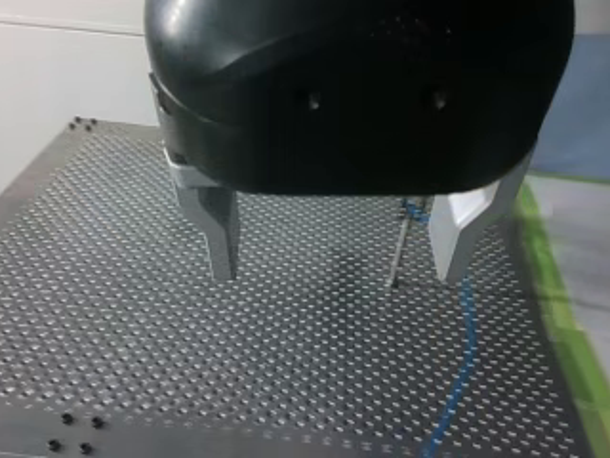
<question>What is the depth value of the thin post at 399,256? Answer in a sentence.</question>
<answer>From the lens, the thin post at 399,256 is about 76.3 centimeters away.</answer>
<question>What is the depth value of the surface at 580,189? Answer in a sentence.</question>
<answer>From the lens, the surface at 580,189 is about 106.9 centimeters away.</answer>
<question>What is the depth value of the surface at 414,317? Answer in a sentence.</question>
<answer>From the lens, the surface at 414,317 is about 73.5 centimeters away.</answer>
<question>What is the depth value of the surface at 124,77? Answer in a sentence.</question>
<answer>From the lens, the surface at 124,77 is about 152.6 centimeters away.</answer>
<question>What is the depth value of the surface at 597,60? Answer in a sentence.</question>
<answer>From the lens, the surface at 597,60 is about 137.7 centimeters away.</answer>
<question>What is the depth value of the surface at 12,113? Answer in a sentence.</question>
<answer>From the lens, the surface at 12,113 is about 160.7 centimeters away.</answer>
